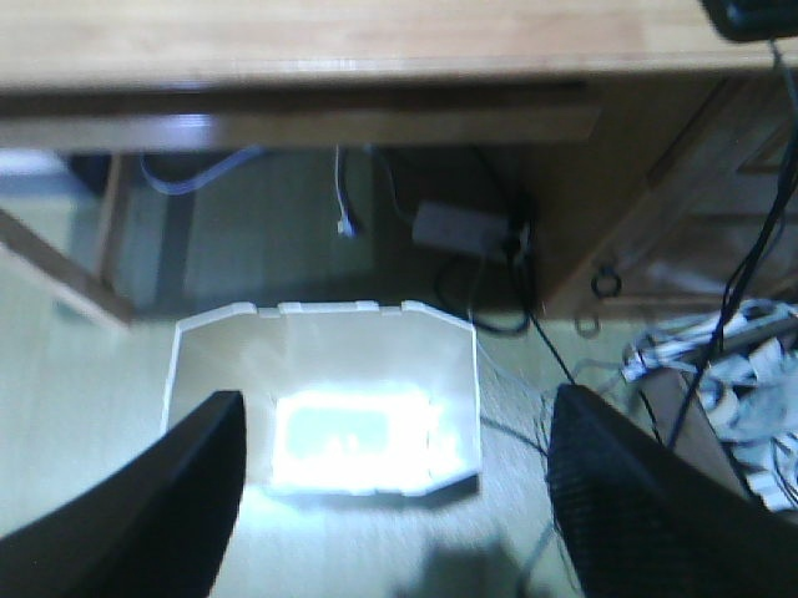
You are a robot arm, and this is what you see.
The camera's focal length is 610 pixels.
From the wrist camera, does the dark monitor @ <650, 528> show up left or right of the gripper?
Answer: right
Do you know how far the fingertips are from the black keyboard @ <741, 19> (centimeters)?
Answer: 43.9 cm
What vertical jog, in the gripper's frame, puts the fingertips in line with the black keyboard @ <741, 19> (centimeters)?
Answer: 8.5 cm up
